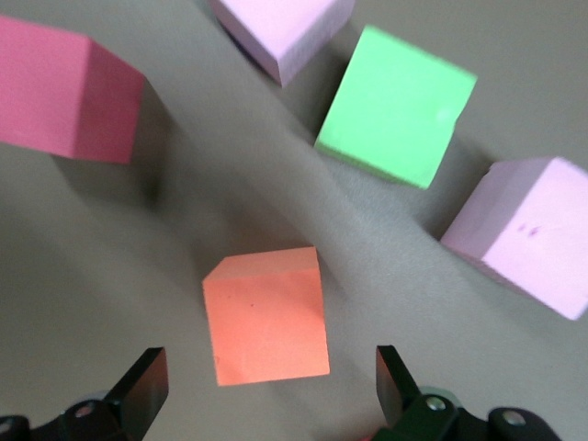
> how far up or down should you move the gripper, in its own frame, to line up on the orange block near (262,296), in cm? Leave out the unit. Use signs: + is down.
-2.0
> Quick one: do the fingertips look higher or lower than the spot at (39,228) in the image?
Lower.
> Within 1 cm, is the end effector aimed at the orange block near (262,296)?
No.
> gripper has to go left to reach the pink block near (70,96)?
Yes.
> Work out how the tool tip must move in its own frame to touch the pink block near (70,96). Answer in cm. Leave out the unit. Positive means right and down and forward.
-10.0, -12.0, 2.5
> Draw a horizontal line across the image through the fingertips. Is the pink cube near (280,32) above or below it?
Above.
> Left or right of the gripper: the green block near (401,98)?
right
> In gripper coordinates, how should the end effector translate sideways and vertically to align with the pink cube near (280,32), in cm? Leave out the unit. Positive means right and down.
0.4, -14.8
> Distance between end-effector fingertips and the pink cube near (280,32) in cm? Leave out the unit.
14.9
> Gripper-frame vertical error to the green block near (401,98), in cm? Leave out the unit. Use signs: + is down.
-11.7
